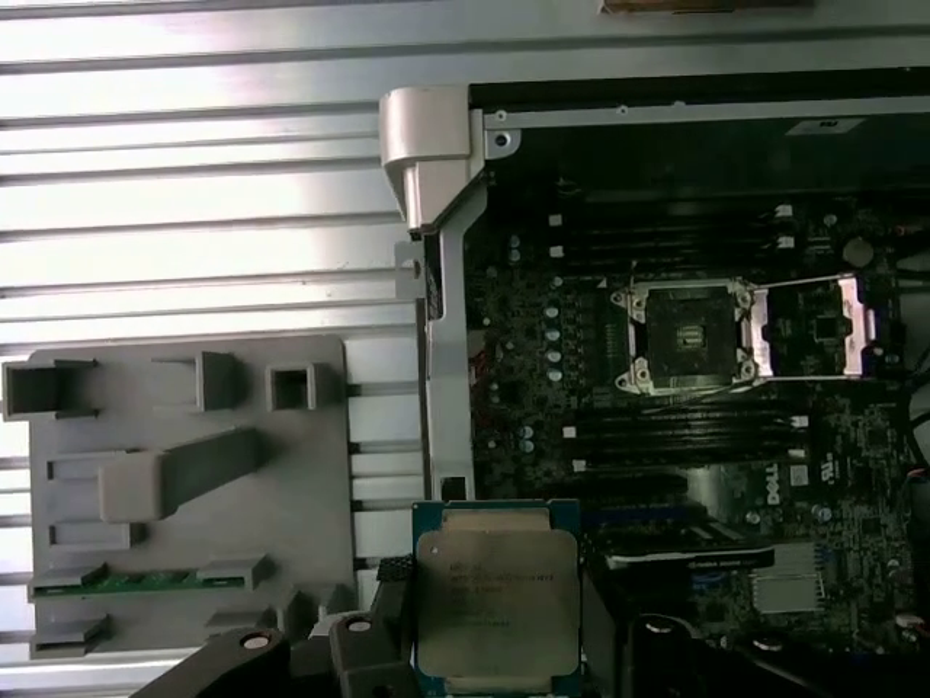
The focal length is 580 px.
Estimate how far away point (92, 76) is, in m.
0.407
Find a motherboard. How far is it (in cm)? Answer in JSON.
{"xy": [679, 362], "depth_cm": 37.7}
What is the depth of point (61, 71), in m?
0.407
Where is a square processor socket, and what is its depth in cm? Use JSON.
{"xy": [695, 338], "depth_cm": 37.7}
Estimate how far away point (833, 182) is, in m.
0.359
